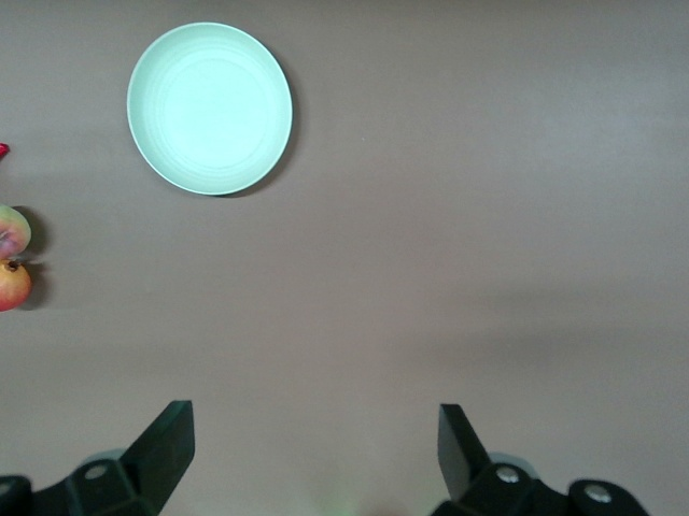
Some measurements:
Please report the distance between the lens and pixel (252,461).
I'd estimate 68 centimetres.
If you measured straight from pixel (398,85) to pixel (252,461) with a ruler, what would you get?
Somewhere around 63 centimetres.
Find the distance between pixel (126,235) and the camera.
Depth: 62 centimetres.
